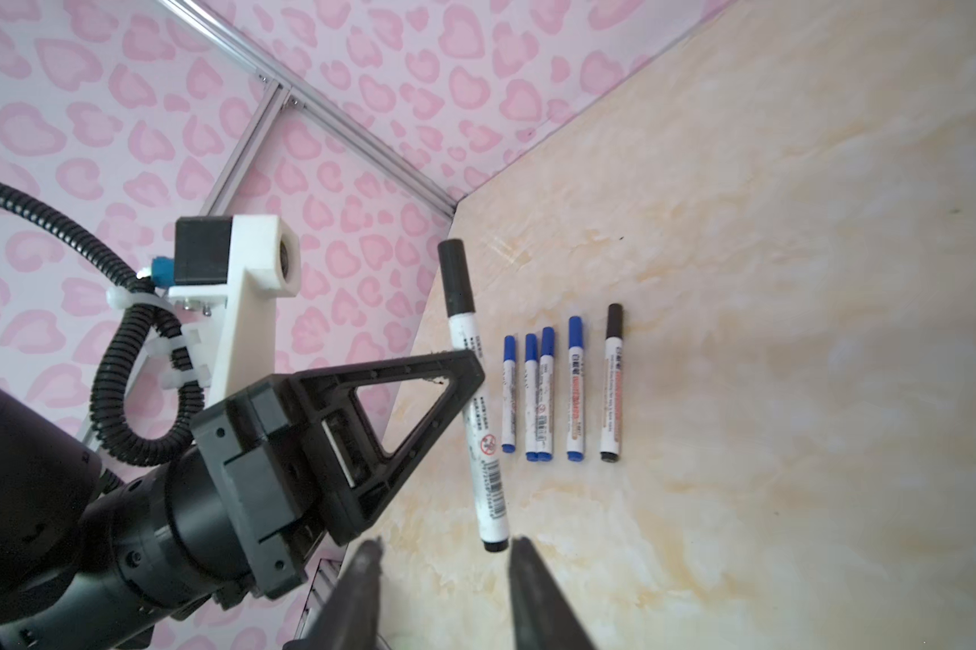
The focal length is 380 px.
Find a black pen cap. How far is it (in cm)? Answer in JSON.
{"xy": [451, 249], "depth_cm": 18.2}
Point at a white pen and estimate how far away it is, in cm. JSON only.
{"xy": [511, 342], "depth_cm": 47.1}
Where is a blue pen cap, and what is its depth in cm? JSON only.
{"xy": [576, 320], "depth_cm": 39.3}
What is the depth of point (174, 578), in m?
0.146
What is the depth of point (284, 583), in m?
0.124
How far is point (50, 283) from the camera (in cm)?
54.0
